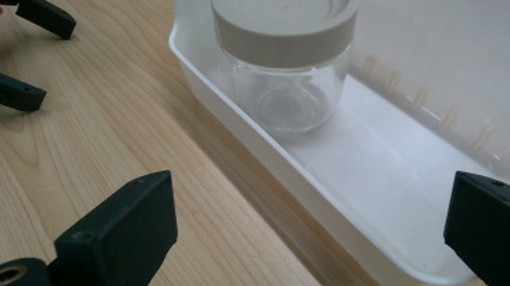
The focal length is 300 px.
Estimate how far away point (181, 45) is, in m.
0.21
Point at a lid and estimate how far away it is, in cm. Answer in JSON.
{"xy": [280, 34], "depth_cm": 13.9}
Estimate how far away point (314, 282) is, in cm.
16.4
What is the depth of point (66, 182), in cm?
19.8
